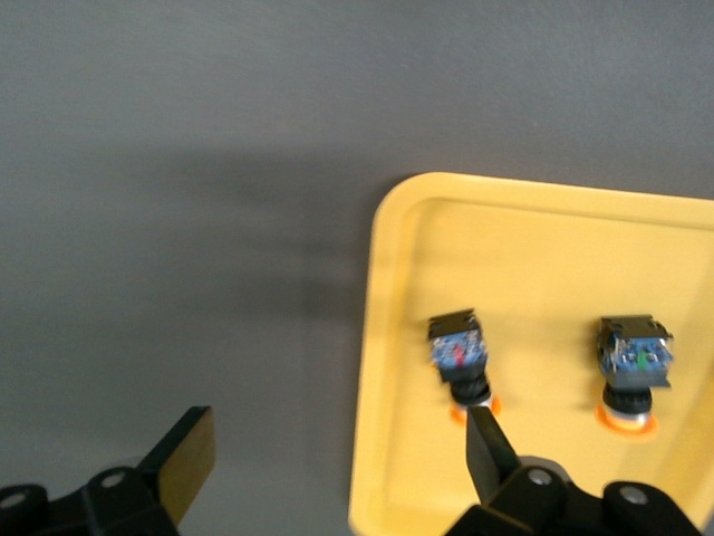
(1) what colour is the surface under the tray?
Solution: grey
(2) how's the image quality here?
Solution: it's a bit soft and grainy, with fairly dim light and a blurry shadow left of the tray.
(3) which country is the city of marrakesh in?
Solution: morocco
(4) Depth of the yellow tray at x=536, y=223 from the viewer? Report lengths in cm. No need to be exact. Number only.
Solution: 27
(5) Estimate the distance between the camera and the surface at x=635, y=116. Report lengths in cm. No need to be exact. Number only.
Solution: 24
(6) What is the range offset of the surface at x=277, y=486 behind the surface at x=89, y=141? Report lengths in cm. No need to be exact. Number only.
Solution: 11
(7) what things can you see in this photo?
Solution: there's a tray holding two small button or switch-like parts, a plain surface under it, and black gripper fingers at the bottom.
